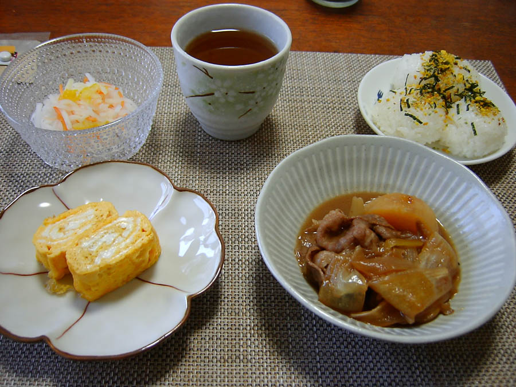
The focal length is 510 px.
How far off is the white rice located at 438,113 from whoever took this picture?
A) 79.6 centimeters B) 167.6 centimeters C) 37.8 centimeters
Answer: C) 37.8 centimeters
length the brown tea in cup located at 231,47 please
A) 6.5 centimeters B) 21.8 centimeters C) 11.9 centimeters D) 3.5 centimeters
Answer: A) 6.5 centimeters
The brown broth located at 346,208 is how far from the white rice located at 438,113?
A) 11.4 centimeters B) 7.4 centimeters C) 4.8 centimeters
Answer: A) 11.4 centimeters
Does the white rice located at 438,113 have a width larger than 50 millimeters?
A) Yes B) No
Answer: A) Yes
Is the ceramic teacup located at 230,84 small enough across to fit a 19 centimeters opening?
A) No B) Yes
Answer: B) Yes
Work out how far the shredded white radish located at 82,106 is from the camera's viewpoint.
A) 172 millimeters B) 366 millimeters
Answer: B) 366 millimeters
